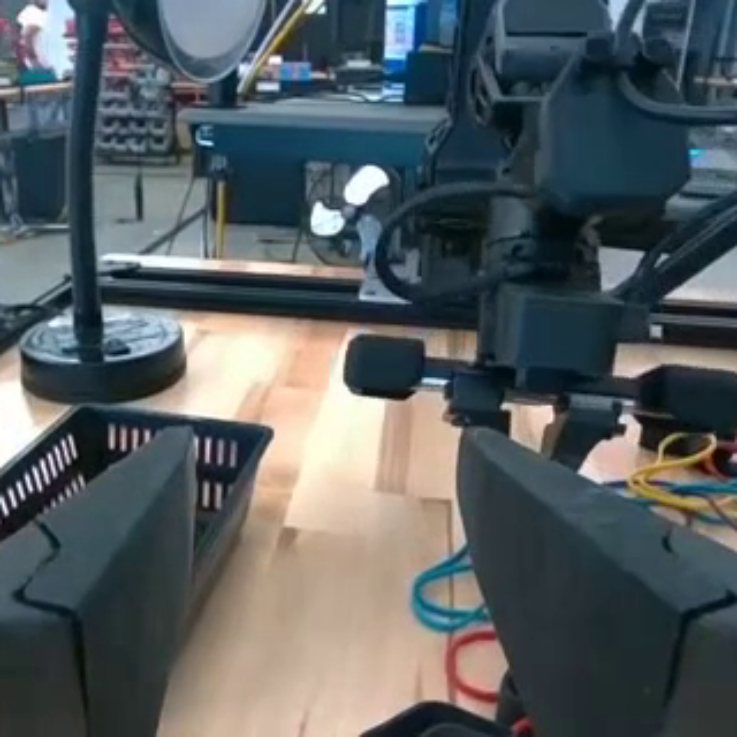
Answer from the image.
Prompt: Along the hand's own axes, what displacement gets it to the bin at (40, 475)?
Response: 4.7 inches to the left, 5.4 inches down and 8.8 inches forward, relative to the hand.

